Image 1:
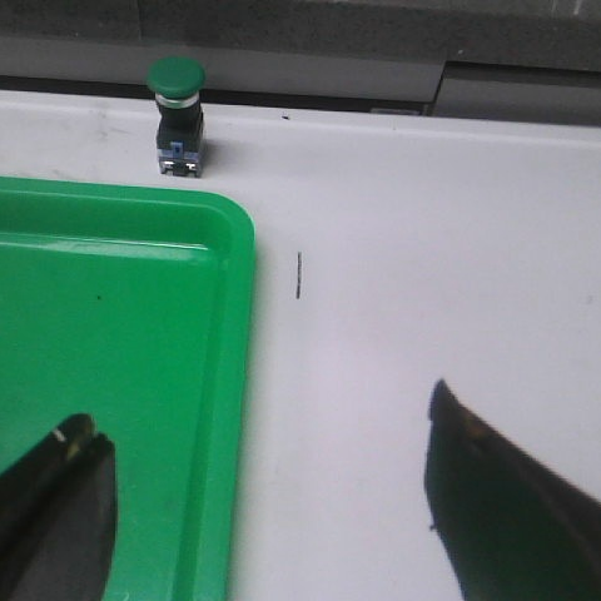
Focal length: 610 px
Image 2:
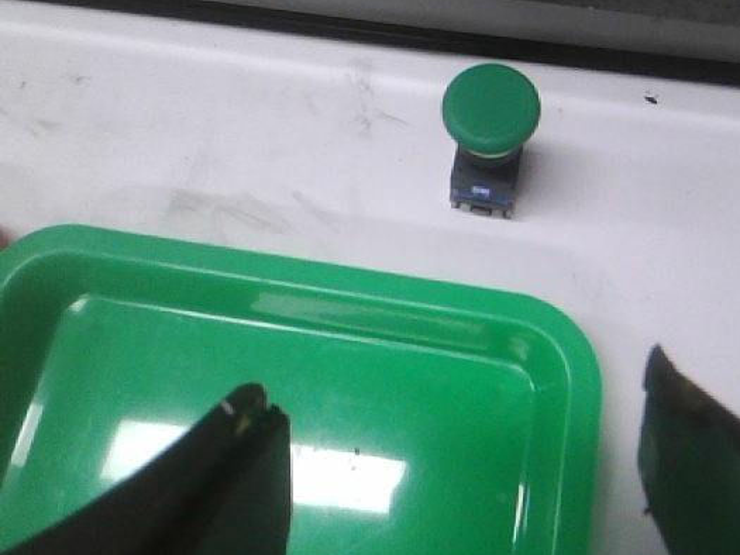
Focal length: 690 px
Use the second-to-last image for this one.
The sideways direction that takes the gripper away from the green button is right.
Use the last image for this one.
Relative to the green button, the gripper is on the left.
